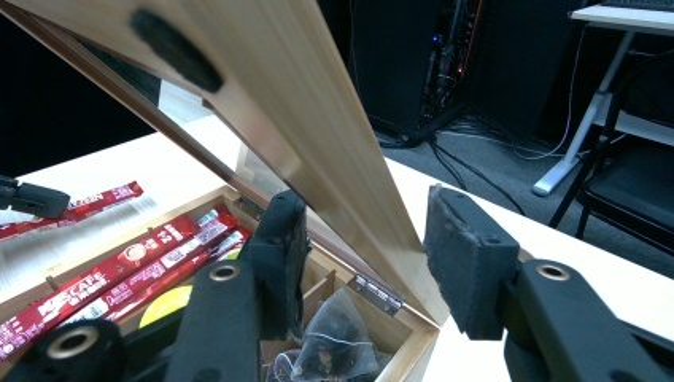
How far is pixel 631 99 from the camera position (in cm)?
79.7

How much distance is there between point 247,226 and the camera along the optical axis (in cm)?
30.2

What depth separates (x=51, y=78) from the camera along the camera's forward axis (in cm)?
85.1

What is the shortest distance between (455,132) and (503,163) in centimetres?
37.2

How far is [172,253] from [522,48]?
1.94m

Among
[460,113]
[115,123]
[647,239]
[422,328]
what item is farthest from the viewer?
[460,113]

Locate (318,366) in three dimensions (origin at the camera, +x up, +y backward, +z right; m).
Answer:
(-0.106, -0.208, -0.011)

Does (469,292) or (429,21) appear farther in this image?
(429,21)

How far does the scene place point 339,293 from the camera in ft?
0.72

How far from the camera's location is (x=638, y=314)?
31.9 cm

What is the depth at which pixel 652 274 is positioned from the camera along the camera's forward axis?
36.0cm

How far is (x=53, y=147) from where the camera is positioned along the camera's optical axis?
92.8 cm

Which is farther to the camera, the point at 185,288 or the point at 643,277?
the point at 643,277

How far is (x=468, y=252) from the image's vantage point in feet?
0.25

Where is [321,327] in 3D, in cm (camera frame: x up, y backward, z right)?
(-8.5, -21.5, -0.9)

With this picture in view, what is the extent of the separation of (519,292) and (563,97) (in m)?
2.13

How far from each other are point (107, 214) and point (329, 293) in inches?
12.22
